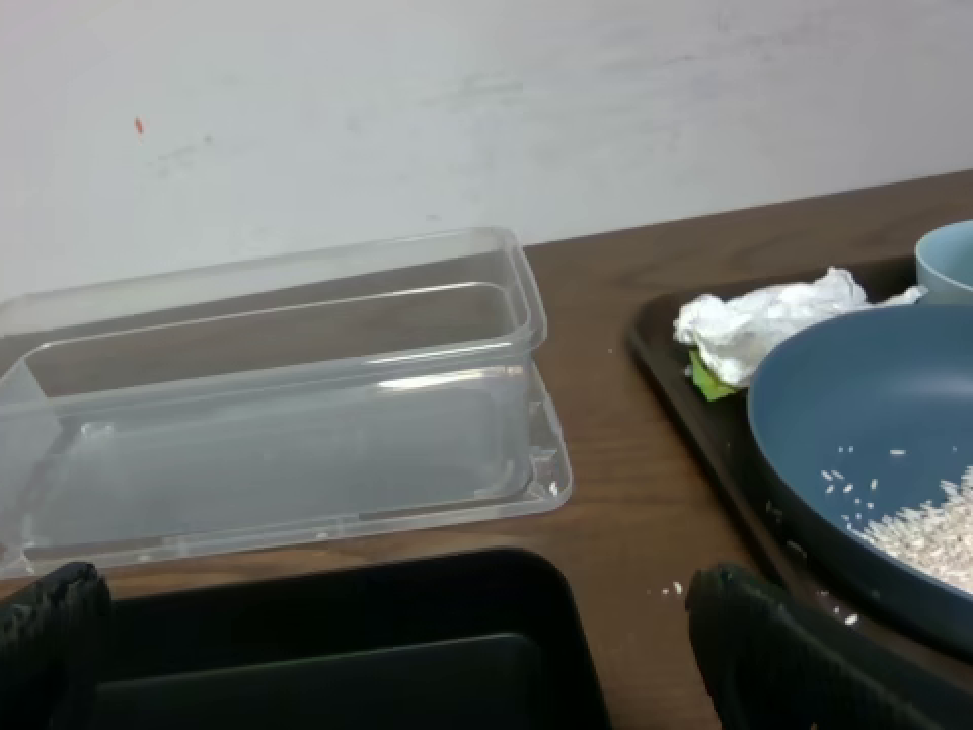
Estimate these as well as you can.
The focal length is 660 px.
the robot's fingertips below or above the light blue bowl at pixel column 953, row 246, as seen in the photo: below
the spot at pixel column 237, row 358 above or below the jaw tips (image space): above
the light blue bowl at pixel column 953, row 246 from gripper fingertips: 17.5 inches
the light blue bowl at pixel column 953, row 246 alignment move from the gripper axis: right 12.8 inches / down 1.3 inches
